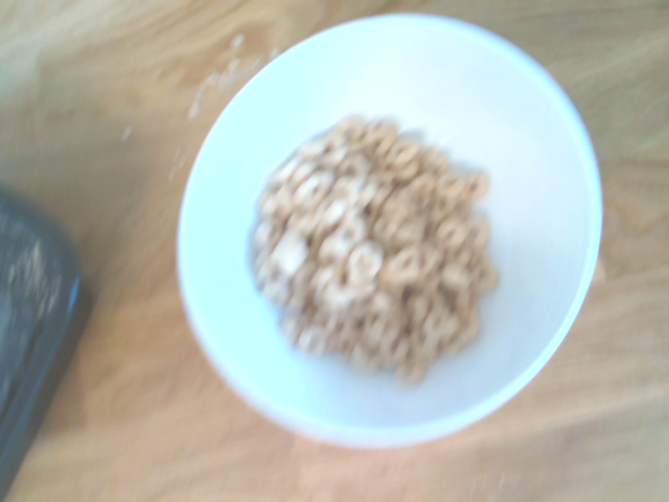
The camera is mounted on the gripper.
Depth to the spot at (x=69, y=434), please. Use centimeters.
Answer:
~30.9 cm
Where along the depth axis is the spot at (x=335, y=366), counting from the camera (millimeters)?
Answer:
~264 mm
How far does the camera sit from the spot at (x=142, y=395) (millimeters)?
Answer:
~305 mm
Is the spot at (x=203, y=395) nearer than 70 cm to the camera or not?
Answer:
yes
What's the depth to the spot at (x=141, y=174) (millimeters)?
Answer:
~329 mm
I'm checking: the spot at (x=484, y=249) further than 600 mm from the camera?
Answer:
no
